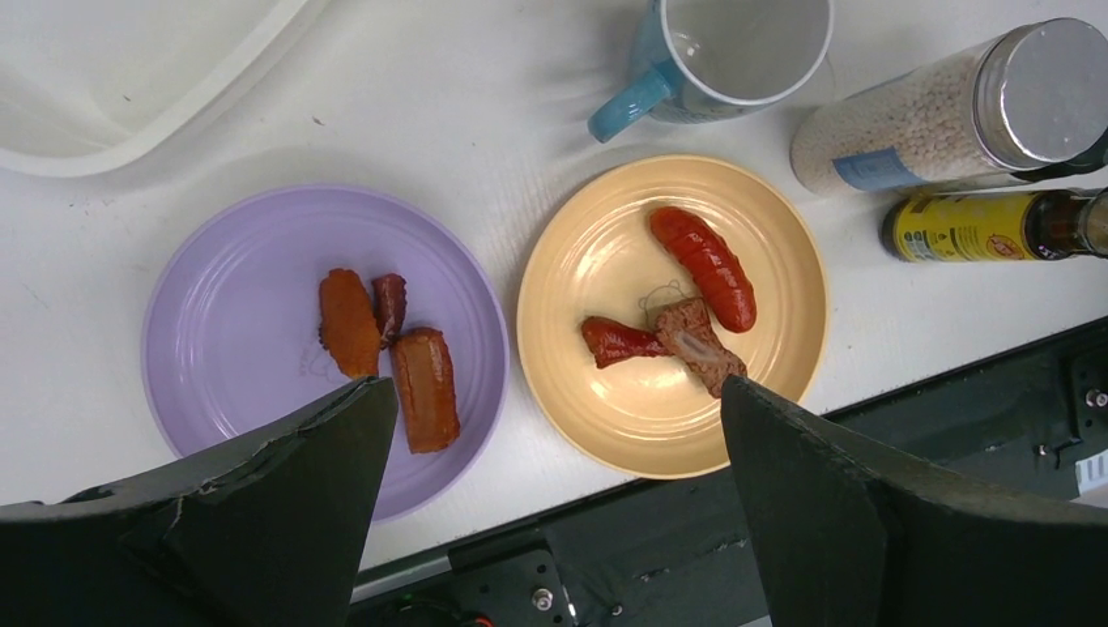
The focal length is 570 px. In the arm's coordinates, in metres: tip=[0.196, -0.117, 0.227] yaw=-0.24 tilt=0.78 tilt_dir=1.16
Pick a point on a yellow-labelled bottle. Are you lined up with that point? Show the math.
Yellow-labelled bottle: pixel (972, 226)
Where the gripper would land if lowered vertically: (506, 315)
Error right in the picture ~ 0.260 m
Error up in the picture ~ 0.053 m
Picture right, in the arm's axes = (cos(yaw), sin(yaw)) = (cos(-0.24), sin(-0.24)) = (0.971, -0.238)
Picture up, in the arm's axes = (-sin(yaw), cos(yaw)) = (0.238, 0.971)
Move = error right * picture right + error up * picture up = 0.260 * (0.971, -0.238) + 0.053 * (0.238, 0.971) = (0.265, -0.010) m
Target = tip + move = (0.196, -0.117) + (0.265, -0.010) = (0.461, -0.127) m
Length of the move = sqrt(0.265**2 + (-0.010)**2) = 0.265 m
Lined up (within 0.02 m)? 0.265 >= 0.02, so no
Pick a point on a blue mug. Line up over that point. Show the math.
Blue mug: pixel (732, 54)
Where the gripper would land if lowered vertically: (506, 315)
Error right in the picture ~ 0.128 m
Error up in the picture ~ 0.150 m
Picture right, in the arm's axes = (cos(yaw), sin(yaw)) = (cos(-0.24), sin(-0.24)) = (0.971, -0.238)
Picture up, in the arm's axes = (-sin(yaw), cos(yaw)) = (0.238, 0.971)
Move = error right * picture right + error up * picture up = 0.128 * (0.971, -0.238) + 0.150 * (0.238, 0.971) = (0.160, 0.115) m
Target = tip + move = (0.196, -0.117) + (0.160, 0.115) = (0.356, -0.002) m
Length of the move = sqrt(0.160**2 + 0.115**2) = 0.197 m
Already lined up (within 0.02 m)? 0.197 >= 0.02, so no
